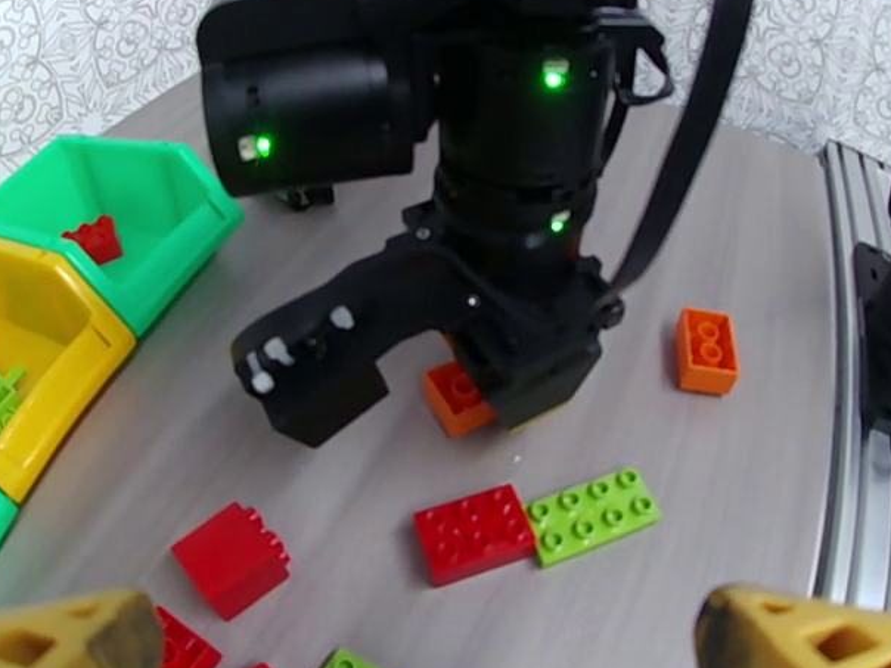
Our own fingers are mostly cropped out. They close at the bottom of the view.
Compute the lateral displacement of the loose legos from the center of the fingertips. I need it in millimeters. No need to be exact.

left 80 mm

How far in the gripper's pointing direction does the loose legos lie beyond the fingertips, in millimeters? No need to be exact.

115 mm

